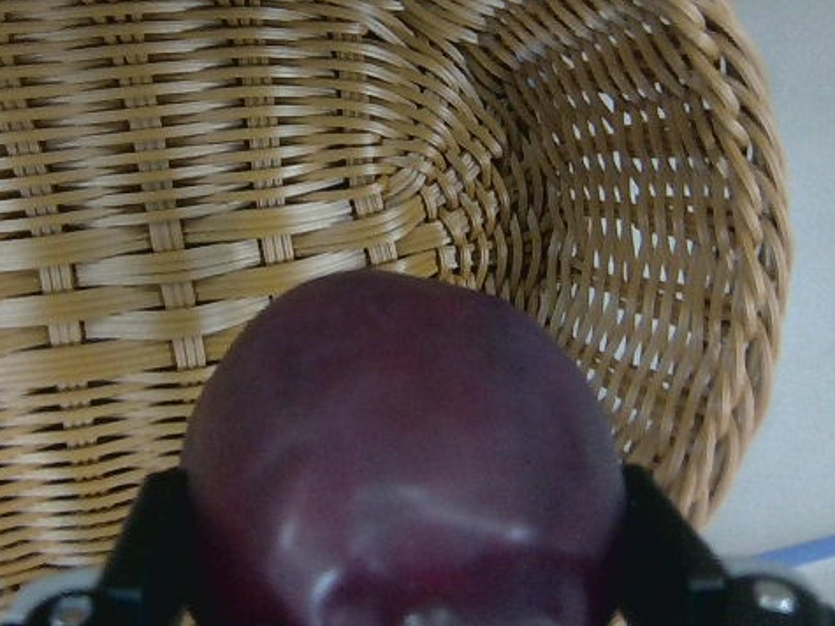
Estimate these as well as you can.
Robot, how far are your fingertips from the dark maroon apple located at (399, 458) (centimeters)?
I estimate 3.7 cm.
